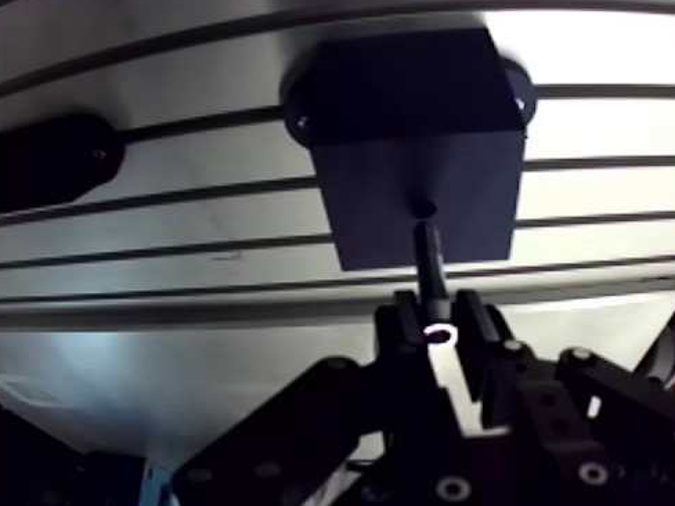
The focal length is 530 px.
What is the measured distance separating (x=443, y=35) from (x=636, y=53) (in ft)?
0.314

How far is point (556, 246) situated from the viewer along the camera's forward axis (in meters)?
0.328

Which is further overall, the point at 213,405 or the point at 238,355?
the point at 213,405

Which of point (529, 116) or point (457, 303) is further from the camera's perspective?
point (529, 116)

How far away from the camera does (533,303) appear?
366mm

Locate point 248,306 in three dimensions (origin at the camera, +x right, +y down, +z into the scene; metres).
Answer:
(-0.068, 0.040, 0.399)

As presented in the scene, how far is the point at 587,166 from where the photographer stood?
0.271m

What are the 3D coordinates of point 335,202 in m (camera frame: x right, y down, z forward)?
(-0.001, -0.019, 0.198)

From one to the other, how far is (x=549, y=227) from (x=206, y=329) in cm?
26.1

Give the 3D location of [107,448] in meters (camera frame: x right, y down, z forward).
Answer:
(-0.370, 0.313, 0.753)

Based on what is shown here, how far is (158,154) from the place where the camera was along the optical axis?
275mm

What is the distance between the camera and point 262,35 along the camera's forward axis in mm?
216

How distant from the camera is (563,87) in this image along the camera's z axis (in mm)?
235

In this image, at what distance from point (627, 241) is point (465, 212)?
0.189 meters

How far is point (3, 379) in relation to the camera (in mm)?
545

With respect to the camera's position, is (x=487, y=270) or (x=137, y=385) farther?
(x=137, y=385)

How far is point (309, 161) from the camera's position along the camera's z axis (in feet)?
0.909

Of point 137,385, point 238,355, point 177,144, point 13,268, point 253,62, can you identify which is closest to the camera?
point 253,62

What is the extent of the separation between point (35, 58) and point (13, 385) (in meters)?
0.494

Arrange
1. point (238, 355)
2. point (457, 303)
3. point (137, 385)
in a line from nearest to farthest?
point (457, 303), point (238, 355), point (137, 385)

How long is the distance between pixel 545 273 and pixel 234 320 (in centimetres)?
23.2

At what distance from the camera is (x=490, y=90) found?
0.182m

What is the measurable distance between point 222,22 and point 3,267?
0.967 ft
